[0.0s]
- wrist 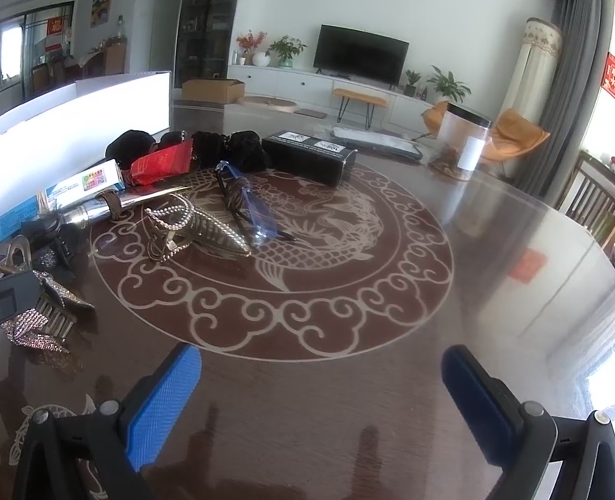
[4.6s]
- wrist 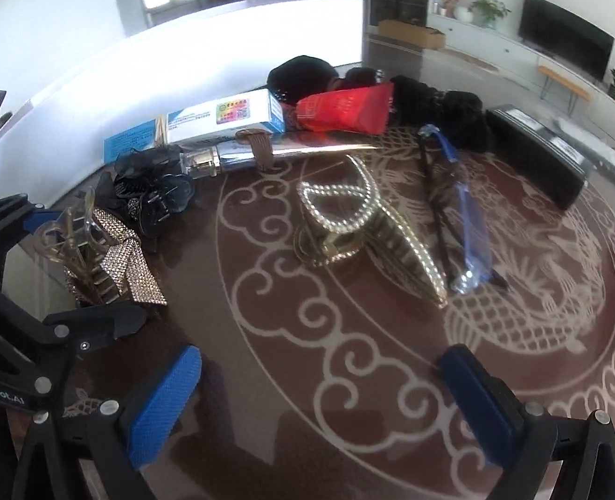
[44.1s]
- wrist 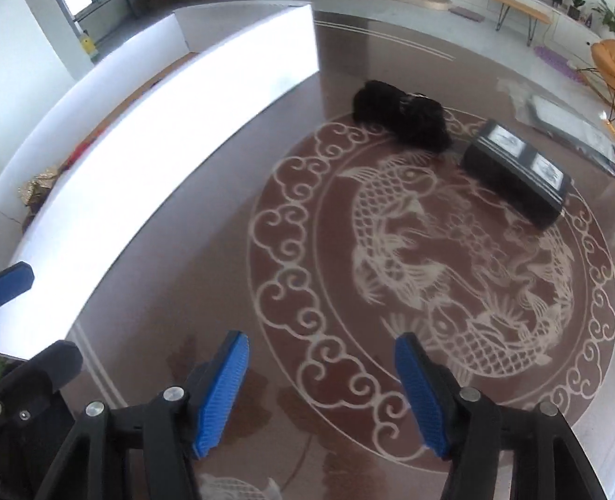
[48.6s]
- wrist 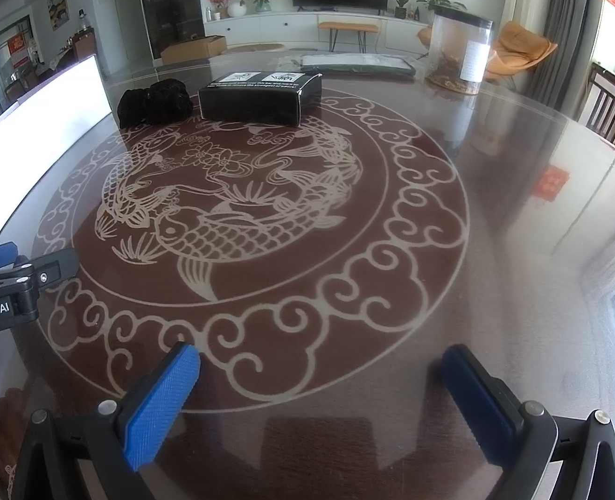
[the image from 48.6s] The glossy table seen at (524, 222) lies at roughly 16 cm from the camera.
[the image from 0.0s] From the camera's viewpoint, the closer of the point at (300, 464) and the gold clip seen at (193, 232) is the point at (300, 464).
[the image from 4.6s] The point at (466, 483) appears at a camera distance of 7 cm.
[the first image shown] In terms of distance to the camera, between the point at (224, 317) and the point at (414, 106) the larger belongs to the point at (414, 106).
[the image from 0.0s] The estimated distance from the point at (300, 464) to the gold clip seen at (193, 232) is 17 cm.
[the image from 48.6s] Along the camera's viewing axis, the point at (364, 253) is 14 cm out.
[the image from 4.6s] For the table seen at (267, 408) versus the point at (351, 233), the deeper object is the point at (351, 233).
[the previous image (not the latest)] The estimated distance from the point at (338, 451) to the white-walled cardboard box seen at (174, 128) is 28 cm.
